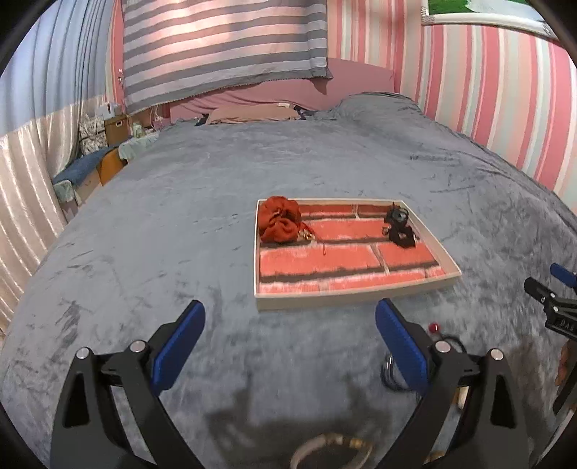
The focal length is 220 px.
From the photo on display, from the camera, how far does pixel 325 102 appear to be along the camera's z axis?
1.60 metres

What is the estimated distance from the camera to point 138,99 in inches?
50.08

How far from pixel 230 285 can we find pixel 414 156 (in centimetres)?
86.6

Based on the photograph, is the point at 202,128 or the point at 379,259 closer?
the point at 379,259

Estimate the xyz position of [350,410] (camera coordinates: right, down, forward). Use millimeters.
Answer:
(64, 182, 173)

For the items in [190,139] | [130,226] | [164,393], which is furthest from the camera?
[190,139]

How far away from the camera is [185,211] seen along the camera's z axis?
0.47 m

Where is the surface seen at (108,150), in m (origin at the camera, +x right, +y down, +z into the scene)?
(-1.503, -0.712, 1.277)

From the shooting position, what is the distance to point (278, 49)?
1.28 m

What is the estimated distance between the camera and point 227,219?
0.44 m

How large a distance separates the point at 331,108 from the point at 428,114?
817 millimetres

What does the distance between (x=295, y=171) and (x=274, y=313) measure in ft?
1.55

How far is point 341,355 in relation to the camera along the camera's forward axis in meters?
0.23

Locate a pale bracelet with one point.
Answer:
(332,451)

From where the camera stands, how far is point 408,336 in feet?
0.25

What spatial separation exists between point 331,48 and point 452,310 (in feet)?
6.92

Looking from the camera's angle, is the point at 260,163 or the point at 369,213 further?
the point at 260,163

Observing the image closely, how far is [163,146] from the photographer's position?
0.93 metres
